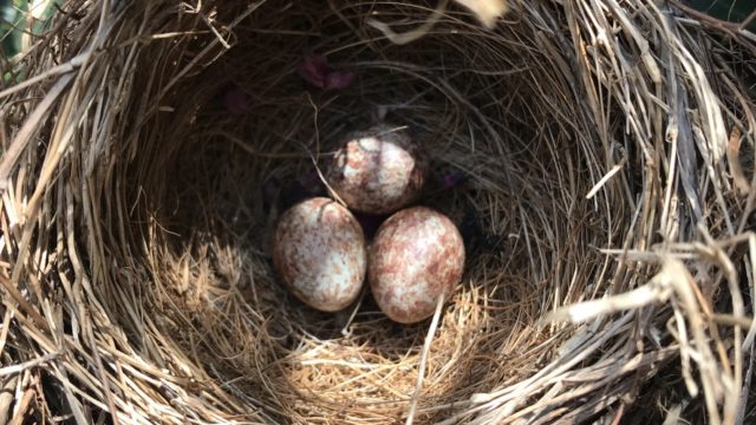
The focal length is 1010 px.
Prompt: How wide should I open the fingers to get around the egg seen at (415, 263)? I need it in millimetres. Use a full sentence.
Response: The egg seen at (415, 263) is roughly 16 mm across.

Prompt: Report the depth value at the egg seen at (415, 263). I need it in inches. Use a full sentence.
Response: The estimated depth of the egg seen at (415, 263) from the camera is 6.6 in.

